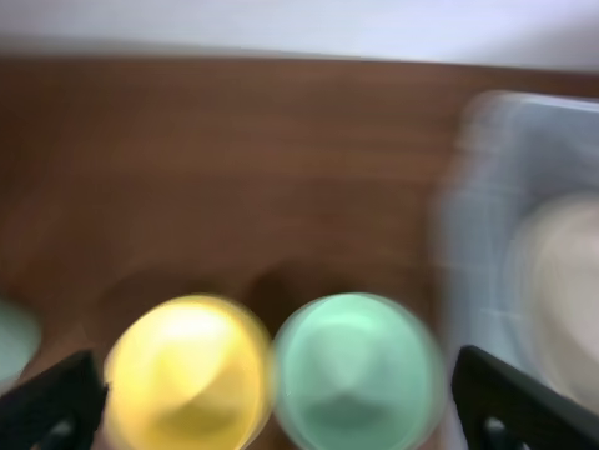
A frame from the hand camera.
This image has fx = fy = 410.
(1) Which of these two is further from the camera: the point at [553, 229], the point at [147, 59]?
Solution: The point at [147, 59]
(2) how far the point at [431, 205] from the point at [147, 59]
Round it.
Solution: Roughly 34 cm
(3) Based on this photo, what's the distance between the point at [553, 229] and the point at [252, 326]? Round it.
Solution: Roughly 28 cm
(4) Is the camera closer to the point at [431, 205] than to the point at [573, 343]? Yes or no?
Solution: No
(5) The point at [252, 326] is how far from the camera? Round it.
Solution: Roughly 35 cm
